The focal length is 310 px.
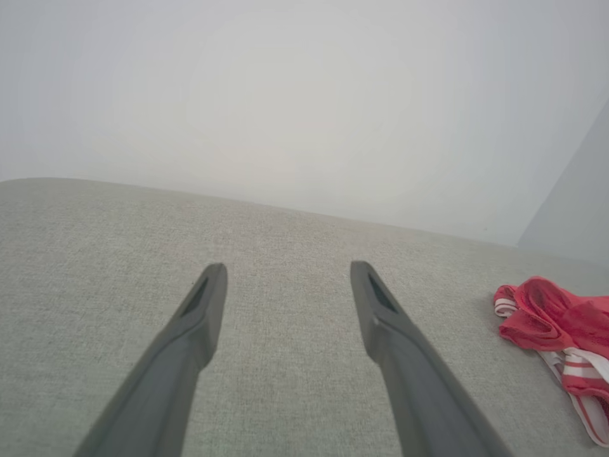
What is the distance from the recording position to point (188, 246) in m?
0.315

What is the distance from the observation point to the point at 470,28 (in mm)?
514

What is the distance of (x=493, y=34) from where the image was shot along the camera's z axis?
52.3 centimetres

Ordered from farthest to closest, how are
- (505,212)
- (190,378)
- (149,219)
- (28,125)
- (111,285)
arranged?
(505,212) > (28,125) > (149,219) > (111,285) > (190,378)

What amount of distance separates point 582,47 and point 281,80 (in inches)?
22.12

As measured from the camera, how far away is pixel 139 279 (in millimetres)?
260

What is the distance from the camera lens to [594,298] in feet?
0.966

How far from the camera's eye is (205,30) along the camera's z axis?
1.569ft

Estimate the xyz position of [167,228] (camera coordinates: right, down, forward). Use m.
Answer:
(-0.151, 0.000, 0.337)

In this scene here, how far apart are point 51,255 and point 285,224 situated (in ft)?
0.807

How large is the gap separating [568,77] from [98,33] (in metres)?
0.850

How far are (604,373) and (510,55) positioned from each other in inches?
21.30

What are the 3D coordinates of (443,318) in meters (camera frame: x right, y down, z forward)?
(0.131, 0.085, 0.299)

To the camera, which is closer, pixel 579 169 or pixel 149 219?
pixel 149 219

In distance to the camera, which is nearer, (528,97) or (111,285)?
(111,285)

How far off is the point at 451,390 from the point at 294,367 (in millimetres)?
175

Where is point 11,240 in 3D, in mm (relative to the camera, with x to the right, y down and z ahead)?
(-279, 12, 277)

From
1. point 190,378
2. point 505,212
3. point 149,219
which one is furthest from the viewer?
point 505,212

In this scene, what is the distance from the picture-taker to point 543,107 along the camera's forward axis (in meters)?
0.608

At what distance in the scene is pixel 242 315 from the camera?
25.0cm

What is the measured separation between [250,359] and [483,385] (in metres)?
0.180

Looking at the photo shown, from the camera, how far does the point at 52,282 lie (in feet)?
0.792
